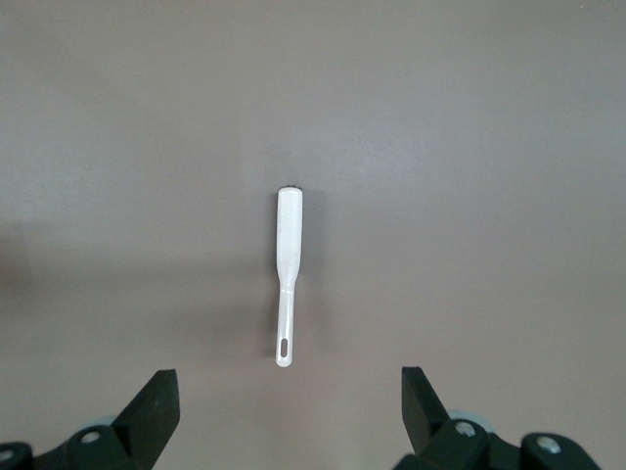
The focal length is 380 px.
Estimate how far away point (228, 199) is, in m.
0.64
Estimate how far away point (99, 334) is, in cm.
65.3
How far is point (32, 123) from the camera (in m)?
0.61
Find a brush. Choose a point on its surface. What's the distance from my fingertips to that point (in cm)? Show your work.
Where the fingertips would meet: pixel (290, 374), depth ≈ 16.4 cm
Brush: pixel (288, 264), depth ≈ 61.5 cm
Forward = object depth - fingertip depth = 61.5 - 16.4 = 45.1 cm
Right of the fingertips ≈ -3.4 cm
Down from the fingertips ≈ -1.4 cm
Total distance = sqrt(forward^2 + right^2 + down^2) = sqrt(45.1^2 + (-3.4)^2 + (-1.4)^2) = 45.2 cm
